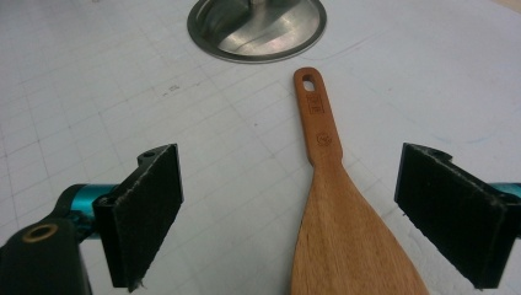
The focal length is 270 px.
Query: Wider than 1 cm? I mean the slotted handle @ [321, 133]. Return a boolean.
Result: true
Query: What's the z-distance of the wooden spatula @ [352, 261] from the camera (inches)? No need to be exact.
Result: 6 in, roughly.
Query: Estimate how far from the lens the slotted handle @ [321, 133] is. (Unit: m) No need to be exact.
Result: 0.19 m or so.
